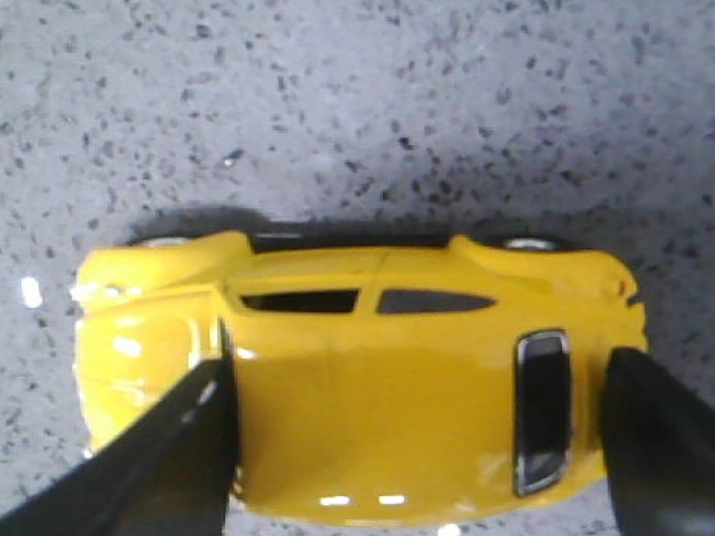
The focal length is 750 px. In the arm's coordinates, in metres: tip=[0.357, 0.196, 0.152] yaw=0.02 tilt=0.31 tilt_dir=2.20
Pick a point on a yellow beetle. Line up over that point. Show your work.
Yellow beetle: pixel (418, 383)
Going straight down, the gripper lands at: (435, 412)
Gap right in the image ≈ -0.001 m
Gap up in the image ≈ 0.007 m
Image right, in the arm's axes = (cos(yaw), sin(yaw)) = (cos(0.02), sin(0.02)) = (1.000, 0.020)
Image up, in the arm's axes = (-sin(yaw), cos(yaw)) = (-0.020, 1.000)
Move = gap right × image right + gap up × image up = -0.001 × (1.000, 0.020) + 0.007 × (-0.020, 1.000) = (-0.001, 0.007) m
Goal = tip + move = (0.357, 0.196) + (-0.001, 0.007) = (0.356, 0.203) m
Distance to move = √((-0.001)² + 0.007²) = 0.007 m
Lined up already (within 0.02 m)? 0.007 < 0.02, so yes
